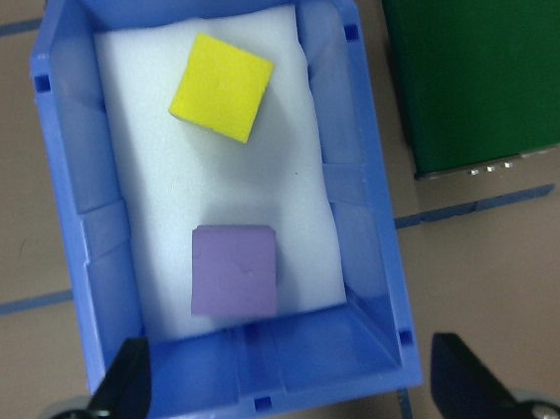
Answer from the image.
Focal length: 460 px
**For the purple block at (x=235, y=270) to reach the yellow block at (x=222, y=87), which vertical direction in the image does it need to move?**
Up

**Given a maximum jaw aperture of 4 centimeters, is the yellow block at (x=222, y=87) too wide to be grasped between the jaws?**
Yes

